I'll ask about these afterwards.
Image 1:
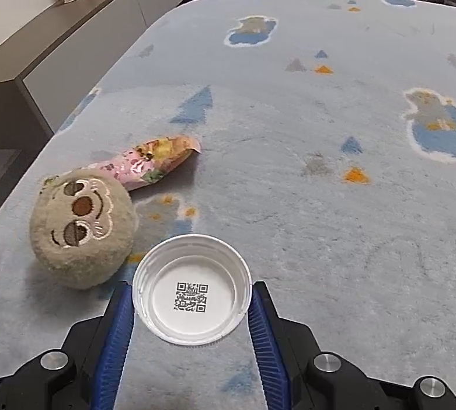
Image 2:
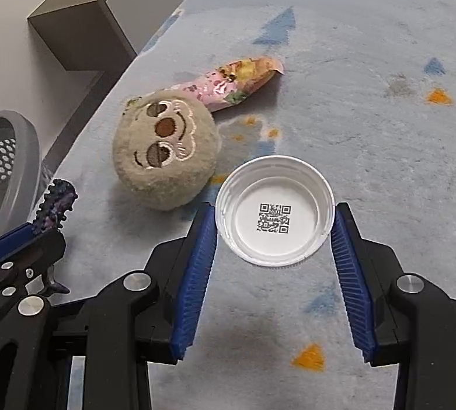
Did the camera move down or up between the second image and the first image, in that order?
up
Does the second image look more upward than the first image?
no
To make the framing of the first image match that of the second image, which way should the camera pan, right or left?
left
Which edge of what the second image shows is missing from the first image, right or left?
left
